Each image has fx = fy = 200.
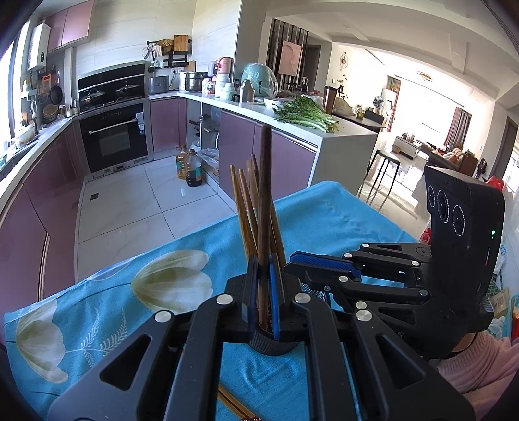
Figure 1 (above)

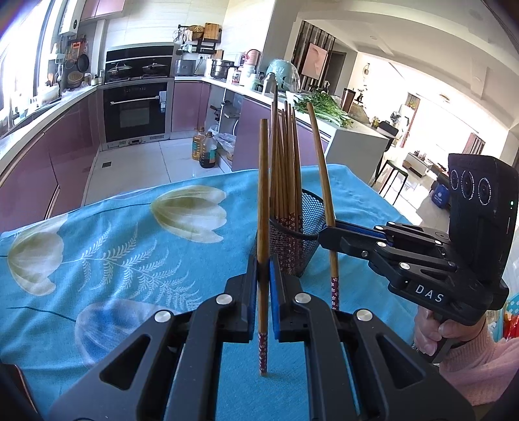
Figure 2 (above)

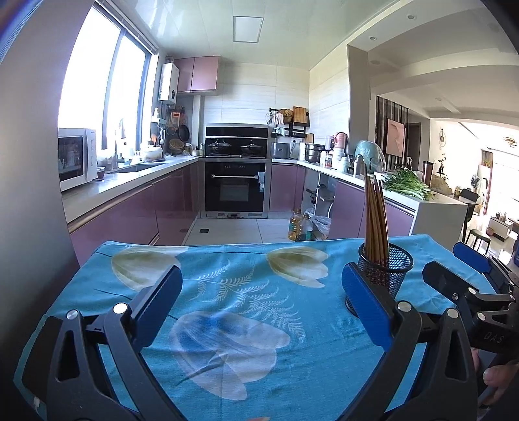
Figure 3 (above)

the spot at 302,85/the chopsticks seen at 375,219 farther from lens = spot at 302,85
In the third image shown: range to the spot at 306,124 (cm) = 273
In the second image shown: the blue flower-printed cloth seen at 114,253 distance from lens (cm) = 21
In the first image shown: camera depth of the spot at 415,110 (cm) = 378
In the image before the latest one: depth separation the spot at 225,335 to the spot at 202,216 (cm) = 24
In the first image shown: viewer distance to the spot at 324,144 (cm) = 71
